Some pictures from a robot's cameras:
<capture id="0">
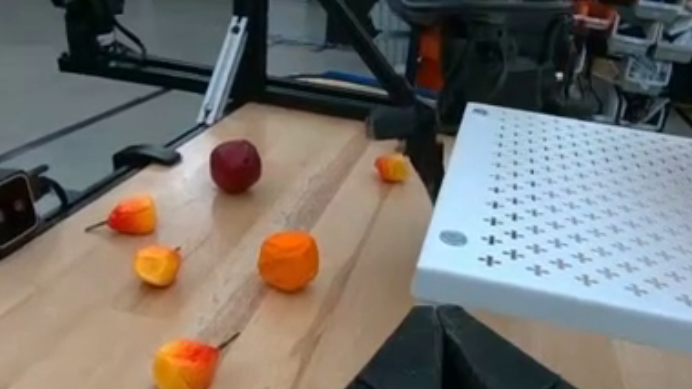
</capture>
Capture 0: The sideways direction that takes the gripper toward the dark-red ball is left.
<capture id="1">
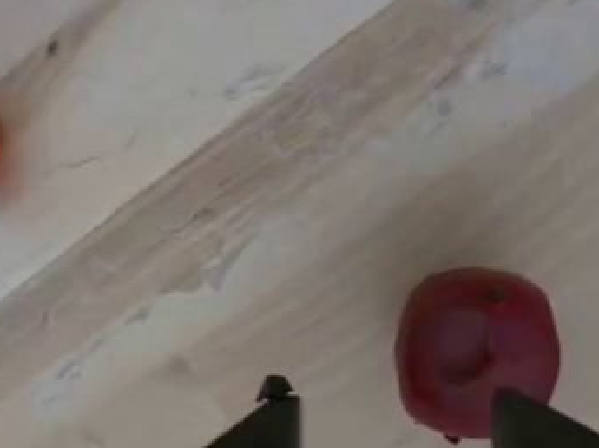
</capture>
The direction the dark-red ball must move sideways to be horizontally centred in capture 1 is left.
